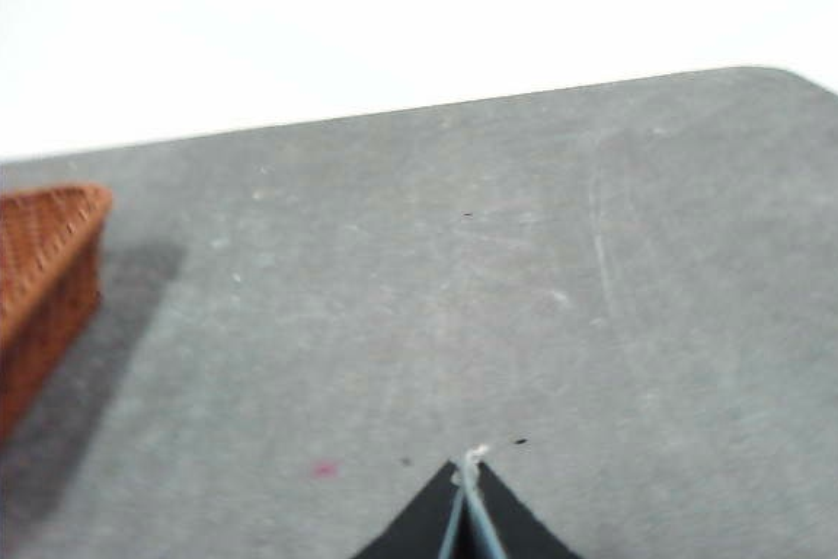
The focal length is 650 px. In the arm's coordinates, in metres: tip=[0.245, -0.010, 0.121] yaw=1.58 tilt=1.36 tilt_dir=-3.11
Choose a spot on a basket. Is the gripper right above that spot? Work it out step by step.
Basket: pixel (40, 291)
Where the gripper would land: below the picture
Offset right in the picture ~ -0.223 m
Offset up in the picture ~ 0.194 m
Picture right, in the arm's axes = (cos(yaw), sin(yaw)) = (cos(1.58), sin(1.58)) = (-0.009, 1.000)
Picture up, in the arm's axes = (-sin(yaw), cos(yaw)) = (-1.000, -0.009)
Move = offset right * picture right + offset up * picture up = -0.223 * (-0.009, 1.000) + 0.194 * (-1.000, -0.009) = (-0.192, -0.225) m
Target = tip + move = (0.245, -0.010) + (-0.192, -0.225) = (0.053, -0.235) m
Length of the move = sqrt((-0.192)**2 + (-0.225)**2) = 0.296 m
Lined up (within 0.02 m)? 0.296 >= 0.02, so no
